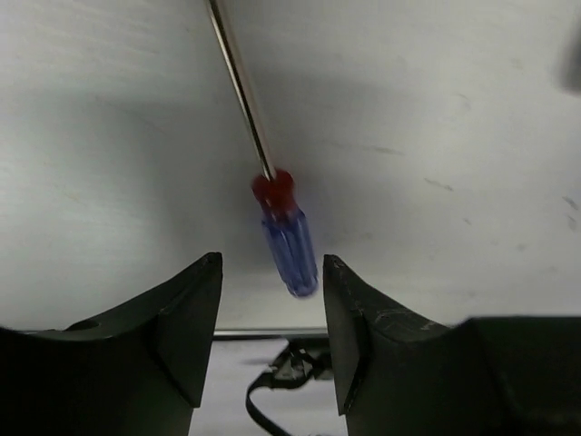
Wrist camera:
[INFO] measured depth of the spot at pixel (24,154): 11.3 cm.
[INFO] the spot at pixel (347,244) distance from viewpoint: 17.8 cm.
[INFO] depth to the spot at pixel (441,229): 17.9 cm.
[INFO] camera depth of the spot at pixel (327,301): 13.5 cm.
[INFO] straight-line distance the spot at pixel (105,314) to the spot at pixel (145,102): 6.1 cm.
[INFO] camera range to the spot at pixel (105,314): 8.4 cm.
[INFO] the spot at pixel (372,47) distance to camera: 10.1 cm.
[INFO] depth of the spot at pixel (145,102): 10.5 cm.
